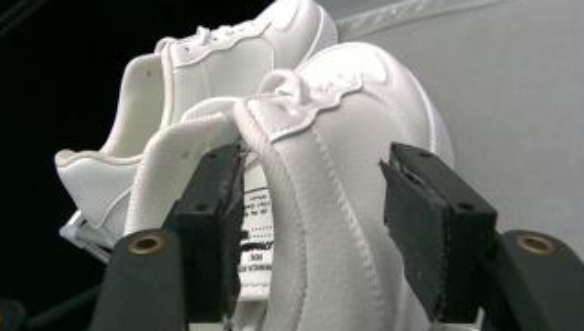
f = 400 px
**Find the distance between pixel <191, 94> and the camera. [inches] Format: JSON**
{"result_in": 9.6}

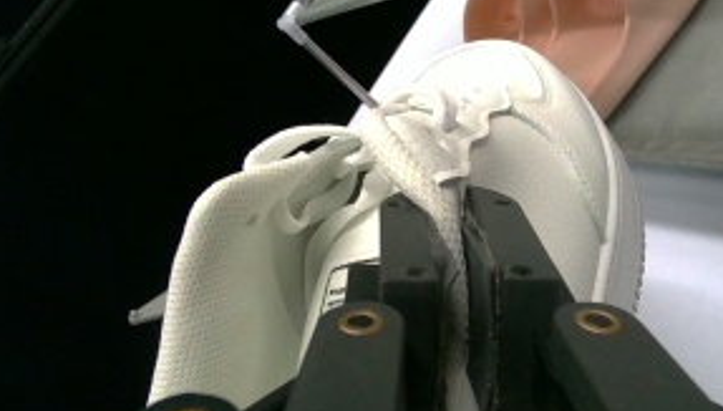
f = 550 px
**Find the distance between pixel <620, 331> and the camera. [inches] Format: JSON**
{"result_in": 2.6}

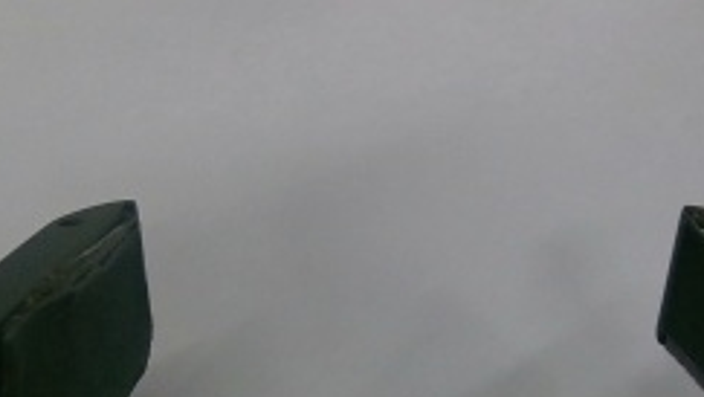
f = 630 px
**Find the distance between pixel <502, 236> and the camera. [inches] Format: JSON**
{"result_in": 5.6}

